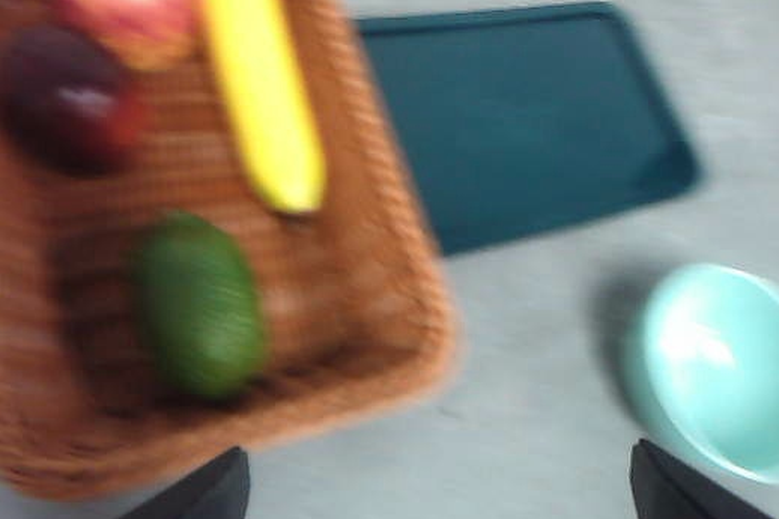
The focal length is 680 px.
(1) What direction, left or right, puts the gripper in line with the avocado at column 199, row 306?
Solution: left
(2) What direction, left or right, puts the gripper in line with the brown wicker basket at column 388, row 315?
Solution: left
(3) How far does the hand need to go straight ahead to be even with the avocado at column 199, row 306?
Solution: about 0.164 m
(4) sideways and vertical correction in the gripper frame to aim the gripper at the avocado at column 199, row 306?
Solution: 0.103 m left; 0.033 m down
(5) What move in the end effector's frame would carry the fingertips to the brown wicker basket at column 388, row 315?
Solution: 0.028 m left; 0.057 m down; 0.215 m forward
